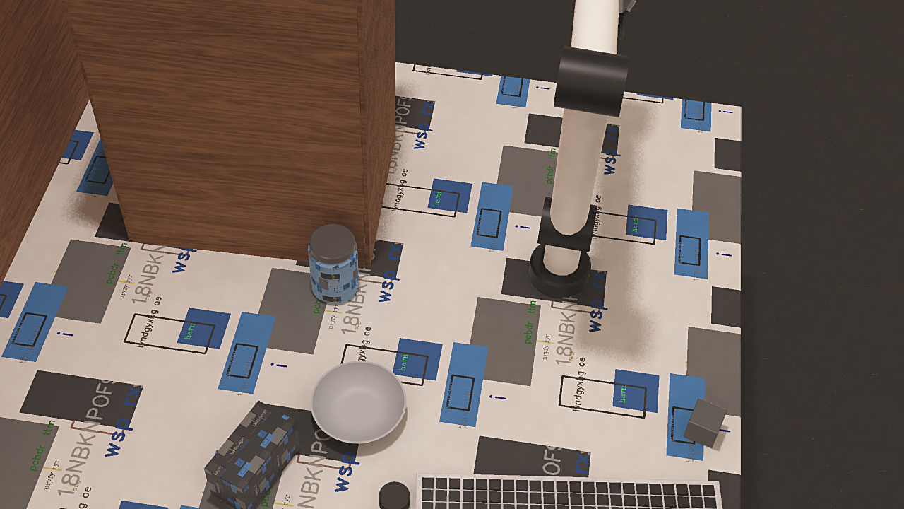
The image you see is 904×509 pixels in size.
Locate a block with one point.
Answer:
(705, 423)

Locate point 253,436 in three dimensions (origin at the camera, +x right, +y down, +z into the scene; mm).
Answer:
(-275, 252, 1673)

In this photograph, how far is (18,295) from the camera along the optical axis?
6.241ft

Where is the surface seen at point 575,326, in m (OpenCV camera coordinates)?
(0.194, 0.114, 1.902)

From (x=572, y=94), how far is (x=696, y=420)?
567 mm

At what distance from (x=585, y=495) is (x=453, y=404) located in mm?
244

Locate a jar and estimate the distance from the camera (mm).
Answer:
(333,264), 1832 mm

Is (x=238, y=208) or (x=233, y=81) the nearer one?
(x=233, y=81)

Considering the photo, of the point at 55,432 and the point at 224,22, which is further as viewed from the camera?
the point at 55,432

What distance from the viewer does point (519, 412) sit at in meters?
1.80

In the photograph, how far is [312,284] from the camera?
1.90m

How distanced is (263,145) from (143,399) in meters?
0.42

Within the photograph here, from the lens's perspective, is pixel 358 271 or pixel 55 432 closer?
pixel 55 432

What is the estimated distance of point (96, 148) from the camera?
2.10 meters

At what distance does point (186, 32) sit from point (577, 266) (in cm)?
71.3

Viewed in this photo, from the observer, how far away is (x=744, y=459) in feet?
8.46

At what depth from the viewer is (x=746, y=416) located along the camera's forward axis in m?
2.64

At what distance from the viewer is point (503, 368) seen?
184.9 centimetres

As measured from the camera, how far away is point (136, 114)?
1.73m
